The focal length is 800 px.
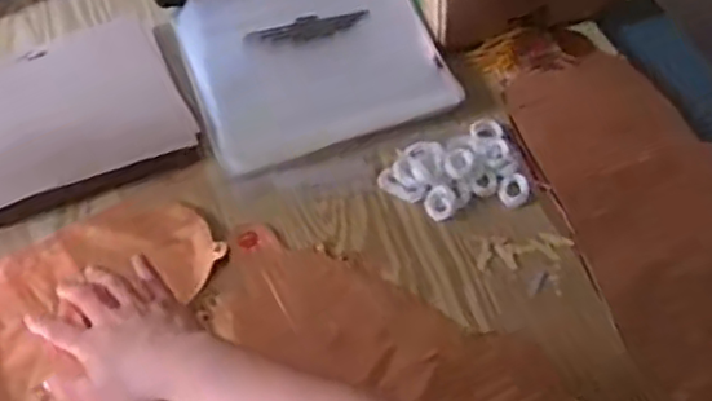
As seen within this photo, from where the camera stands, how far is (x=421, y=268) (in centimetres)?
63.2

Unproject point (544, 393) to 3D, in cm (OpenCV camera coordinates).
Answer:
(13.6, 13.9, 56.6)

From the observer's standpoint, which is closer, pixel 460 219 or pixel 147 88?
pixel 460 219

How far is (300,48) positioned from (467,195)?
0.224 meters

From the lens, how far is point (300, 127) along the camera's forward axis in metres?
0.715

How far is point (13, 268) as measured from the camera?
0.641 m

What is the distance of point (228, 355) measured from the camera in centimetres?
49.2

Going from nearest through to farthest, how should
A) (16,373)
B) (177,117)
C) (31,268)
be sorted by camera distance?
(16,373)
(31,268)
(177,117)

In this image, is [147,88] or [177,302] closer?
[177,302]

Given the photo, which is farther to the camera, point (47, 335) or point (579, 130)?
point (579, 130)

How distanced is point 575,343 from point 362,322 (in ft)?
0.529

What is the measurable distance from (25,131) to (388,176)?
1.037ft

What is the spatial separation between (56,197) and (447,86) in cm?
34.8

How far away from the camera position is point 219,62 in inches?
29.47

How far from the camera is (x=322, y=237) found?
2.138 ft

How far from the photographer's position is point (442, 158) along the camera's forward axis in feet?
2.220

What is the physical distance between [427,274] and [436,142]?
130 mm

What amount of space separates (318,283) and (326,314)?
0.027m

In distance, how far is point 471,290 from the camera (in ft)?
2.039

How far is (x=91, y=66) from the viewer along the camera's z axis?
2.462 ft

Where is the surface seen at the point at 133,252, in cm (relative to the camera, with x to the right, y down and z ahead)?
(-17.5, 4.2, 64.7)

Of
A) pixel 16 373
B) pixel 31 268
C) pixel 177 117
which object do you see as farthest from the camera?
pixel 177 117

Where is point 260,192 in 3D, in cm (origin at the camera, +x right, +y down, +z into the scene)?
(-7.9, -0.7, 67.9)
